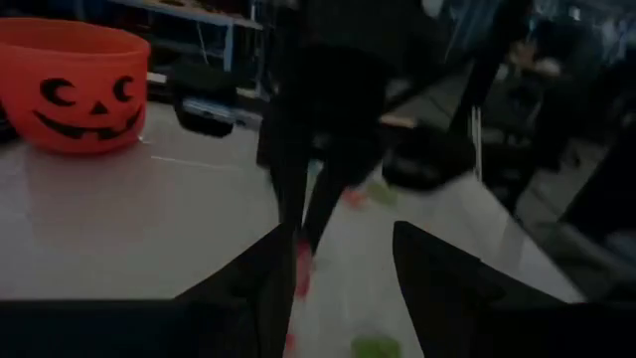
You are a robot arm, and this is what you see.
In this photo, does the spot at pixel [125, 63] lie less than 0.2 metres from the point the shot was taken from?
No

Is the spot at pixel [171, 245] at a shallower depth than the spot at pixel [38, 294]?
No

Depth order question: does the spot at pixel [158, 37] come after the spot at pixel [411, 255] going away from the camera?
Yes

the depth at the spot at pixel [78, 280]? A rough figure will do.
0.26 metres

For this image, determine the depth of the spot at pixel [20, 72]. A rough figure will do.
0.33 metres

